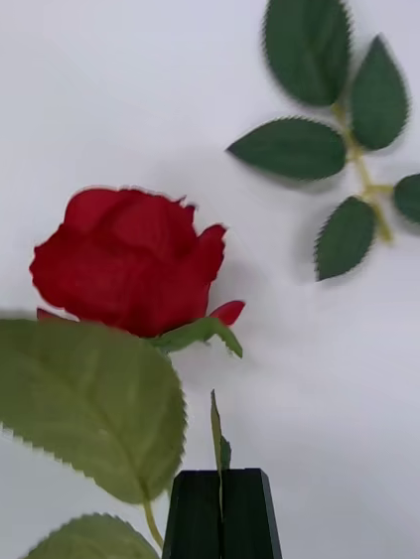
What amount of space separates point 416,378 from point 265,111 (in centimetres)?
16.0

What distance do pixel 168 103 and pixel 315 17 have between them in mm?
85

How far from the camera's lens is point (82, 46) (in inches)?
8.16

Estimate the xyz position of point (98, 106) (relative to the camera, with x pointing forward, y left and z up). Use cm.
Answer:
(20.8, 5.9, 9.1)

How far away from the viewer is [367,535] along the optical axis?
0.205 meters

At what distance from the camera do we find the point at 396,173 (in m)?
0.199

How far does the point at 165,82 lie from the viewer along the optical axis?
0.205m

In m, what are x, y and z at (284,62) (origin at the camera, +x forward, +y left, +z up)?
(0.199, -0.038, 0.111)

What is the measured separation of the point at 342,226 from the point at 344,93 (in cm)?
6.8

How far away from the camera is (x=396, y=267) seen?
200 mm

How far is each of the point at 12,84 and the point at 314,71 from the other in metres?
0.159

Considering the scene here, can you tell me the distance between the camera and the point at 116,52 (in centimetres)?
20.6

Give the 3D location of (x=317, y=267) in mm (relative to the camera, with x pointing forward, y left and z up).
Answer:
(191, -53, 6)

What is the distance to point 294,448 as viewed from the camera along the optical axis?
0.207 meters

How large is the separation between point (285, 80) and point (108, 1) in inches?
4.01

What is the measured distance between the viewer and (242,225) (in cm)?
20.5

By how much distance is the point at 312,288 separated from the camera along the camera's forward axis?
204 millimetres

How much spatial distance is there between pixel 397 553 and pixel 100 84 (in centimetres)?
29.7
